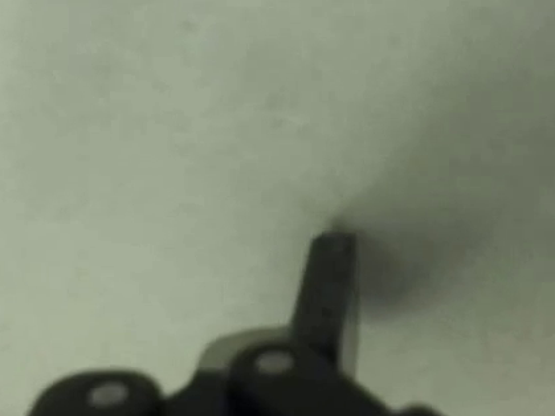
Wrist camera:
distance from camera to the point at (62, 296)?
around 17.7 cm
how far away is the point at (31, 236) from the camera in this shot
around 17.2 cm
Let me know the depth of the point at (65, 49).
around 15.3 cm
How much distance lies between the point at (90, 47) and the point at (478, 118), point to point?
around 6.1 cm
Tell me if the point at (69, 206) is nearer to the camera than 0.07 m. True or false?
false
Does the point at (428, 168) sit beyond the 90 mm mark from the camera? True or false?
true
